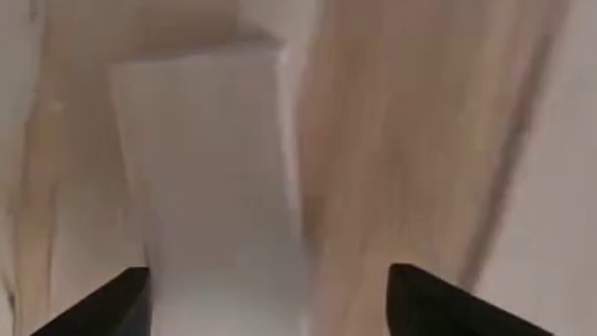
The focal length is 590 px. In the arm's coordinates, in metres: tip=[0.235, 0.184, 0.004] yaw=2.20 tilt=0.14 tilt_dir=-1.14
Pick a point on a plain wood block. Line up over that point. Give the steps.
Plain wood block: pixel (198, 106)
Going straight down, the gripper lands at: (278, 277)
Offset right in the picture ≈ -0.015 m
Offset up in the picture ≈ 0.032 m
Picture right, in the arm's axes = (cos(yaw), sin(yaw)) = (cos(2.20), sin(2.20)) = (-0.589, 0.808)
Picture up, in the arm's axes = (-sin(yaw), cos(yaw)) = (-0.808, -0.589)
Move = offset right · picture right + offset up · picture up = -0.015 · (-0.589, 0.808) + 0.032 · (-0.808, -0.589) = (-0.017, -0.031) m
New position = tip + move = (0.235, 0.184) + (-0.017, -0.031) = (0.218, 0.153) m
Distance to move = √((-0.017)² + (-0.031)²) = 0.035 m
Lined up before moving (within 0.02 m)? 0.035 ≥ 0.02, so no
